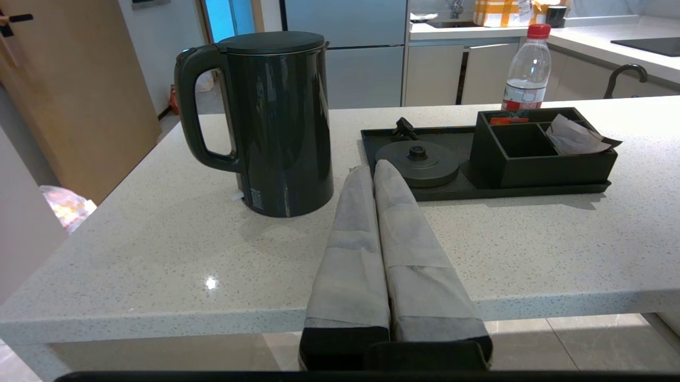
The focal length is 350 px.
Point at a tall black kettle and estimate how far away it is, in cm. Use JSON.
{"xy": [270, 62], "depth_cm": 38.1}
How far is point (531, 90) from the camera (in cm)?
57.4
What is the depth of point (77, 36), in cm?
189.8
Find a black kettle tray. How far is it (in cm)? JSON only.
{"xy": [468, 187], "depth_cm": 54.2}
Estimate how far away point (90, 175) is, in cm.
192.0
